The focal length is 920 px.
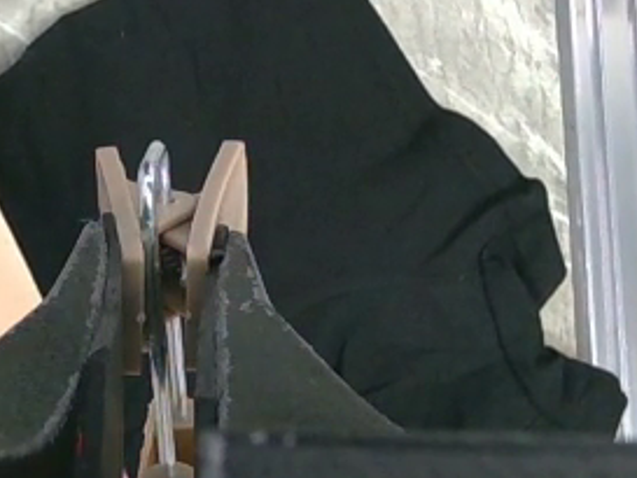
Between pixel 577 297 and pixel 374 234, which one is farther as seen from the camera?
pixel 577 297

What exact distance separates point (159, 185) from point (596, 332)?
0.973 feet

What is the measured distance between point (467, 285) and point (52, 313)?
261 mm

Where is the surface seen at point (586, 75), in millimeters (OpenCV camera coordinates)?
(120, -74, 420)

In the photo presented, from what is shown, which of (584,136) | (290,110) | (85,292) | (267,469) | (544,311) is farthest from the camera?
(584,136)

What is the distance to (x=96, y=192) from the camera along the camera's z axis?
269mm

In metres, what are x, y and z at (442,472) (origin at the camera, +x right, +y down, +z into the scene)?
(0.004, 0.008, 0.035)

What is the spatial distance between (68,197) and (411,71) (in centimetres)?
15.1

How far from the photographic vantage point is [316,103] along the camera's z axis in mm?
324

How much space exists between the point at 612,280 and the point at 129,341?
0.349m

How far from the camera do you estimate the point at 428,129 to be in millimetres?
353

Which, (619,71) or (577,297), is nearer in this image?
(577,297)

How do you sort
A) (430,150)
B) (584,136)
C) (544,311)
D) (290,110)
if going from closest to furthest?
(290,110) → (430,150) → (544,311) → (584,136)

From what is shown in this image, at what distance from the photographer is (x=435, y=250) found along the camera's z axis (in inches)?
13.50

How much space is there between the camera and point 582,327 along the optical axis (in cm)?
40.0

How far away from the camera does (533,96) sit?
0.398 meters

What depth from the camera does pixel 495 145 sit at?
0.366 meters

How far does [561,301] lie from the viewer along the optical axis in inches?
15.48

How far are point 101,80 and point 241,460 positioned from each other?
0.255m

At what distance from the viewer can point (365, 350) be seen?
322 millimetres

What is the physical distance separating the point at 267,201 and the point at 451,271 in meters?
0.080

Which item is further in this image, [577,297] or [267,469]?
[577,297]

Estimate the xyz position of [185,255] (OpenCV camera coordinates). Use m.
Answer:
(-0.019, 0.002, 0.131)
